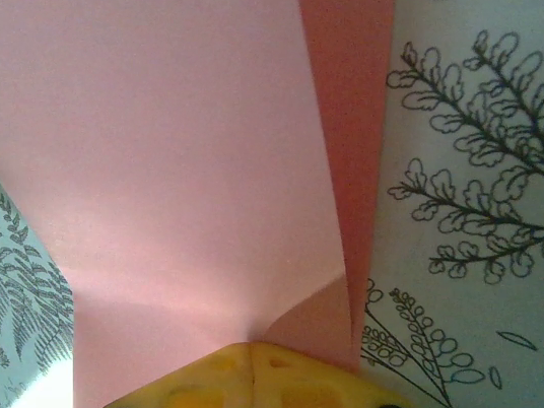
Prompt: distance gripper fingertips→the paper near (468,338)? Answer in centimeters. Write numbers in words.
Response: Five centimetres.

